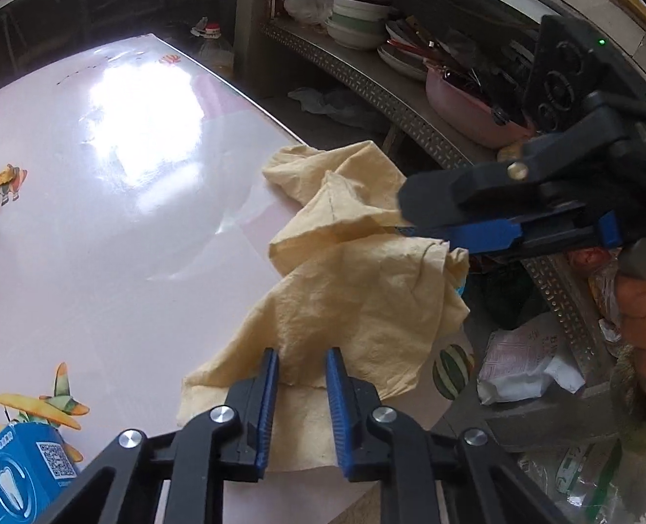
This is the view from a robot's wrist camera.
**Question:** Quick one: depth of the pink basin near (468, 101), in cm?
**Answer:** Around 45.2 centimetres.

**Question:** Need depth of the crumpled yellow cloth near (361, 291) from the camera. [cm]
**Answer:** Around 10.5 centimetres.

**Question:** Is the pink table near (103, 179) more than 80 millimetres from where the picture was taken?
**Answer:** Yes.

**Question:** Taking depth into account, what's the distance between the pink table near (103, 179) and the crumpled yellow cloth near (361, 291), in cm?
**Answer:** Around 18.1 centimetres.

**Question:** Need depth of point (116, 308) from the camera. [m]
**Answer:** Around 0.120 metres.

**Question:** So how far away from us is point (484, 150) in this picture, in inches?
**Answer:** Around 20.7 inches.

